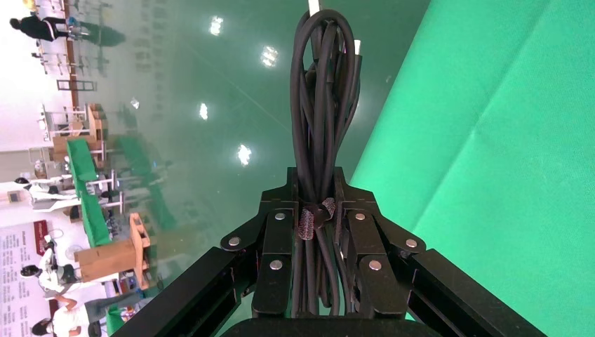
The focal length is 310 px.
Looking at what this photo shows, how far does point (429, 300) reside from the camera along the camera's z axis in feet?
0.319

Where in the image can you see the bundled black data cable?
(325, 91)

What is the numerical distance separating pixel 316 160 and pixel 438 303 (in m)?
0.079

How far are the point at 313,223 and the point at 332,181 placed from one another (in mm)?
23

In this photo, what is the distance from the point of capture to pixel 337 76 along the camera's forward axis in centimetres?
14.5

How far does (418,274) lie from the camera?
0.100 meters

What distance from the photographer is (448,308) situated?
0.294 ft

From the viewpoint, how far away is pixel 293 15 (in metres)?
0.511

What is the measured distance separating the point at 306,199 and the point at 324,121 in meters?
0.039

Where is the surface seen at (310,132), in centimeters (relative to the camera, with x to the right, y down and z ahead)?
(0.6, -1.9, 14.7)

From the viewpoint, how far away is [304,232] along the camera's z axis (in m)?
0.148

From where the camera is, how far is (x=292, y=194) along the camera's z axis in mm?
144

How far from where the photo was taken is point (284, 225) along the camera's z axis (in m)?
0.116

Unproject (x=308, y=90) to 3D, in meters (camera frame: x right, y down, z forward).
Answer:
(0.005, -0.038, 0.144)
